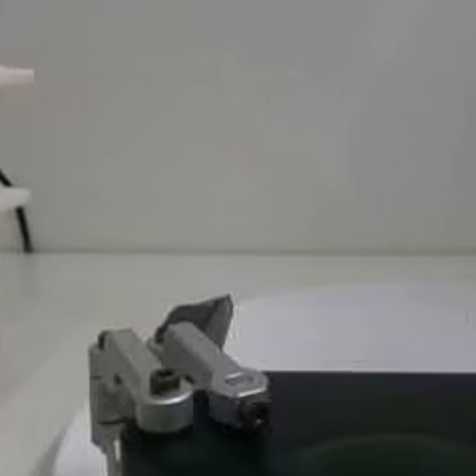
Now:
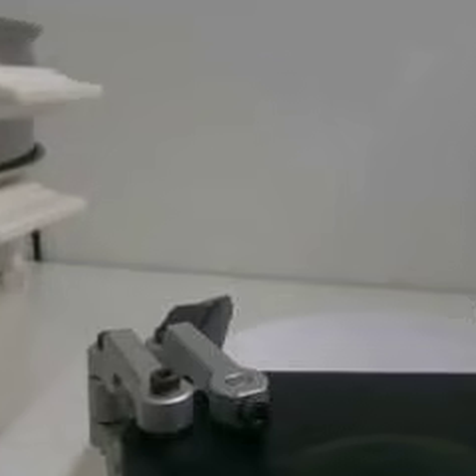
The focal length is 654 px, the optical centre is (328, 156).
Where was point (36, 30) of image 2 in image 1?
out of view
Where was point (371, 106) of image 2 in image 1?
[352, 68]
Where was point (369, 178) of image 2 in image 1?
[356, 143]
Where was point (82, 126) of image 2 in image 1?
[58, 111]
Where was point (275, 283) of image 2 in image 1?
[268, 258]
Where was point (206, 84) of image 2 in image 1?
[179, 58]
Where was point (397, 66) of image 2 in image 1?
[376, 24]
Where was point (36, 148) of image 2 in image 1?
out of view
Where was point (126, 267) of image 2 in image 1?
[117, 251]
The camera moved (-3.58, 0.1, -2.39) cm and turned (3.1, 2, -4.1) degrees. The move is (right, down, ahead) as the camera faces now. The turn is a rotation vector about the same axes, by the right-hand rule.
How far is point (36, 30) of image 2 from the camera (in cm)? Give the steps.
Same point in image 1: out of view, so can't triangulate
Estimated depth ≈ 35.9 cm
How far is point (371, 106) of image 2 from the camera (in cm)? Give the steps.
Same point in image 1: (352, 68)
Lens distortion: small
Without the rotation = (352, 68) rotated by (-3.1, -2, 4.1) degrees = (334, 105)
Shift in x = 334 − 371 = -37 px
Pixels from centre = 334 − 328 = 6 px
Depth = (focal length × move right − pixels from centre × move ahead) / shift = (654 × (-3.58) − 6 × (-2.39)) / (-37) = (-2341.32 − (-14.34)) / (-37) = -2326.98 / (-37) = 62.9 cm
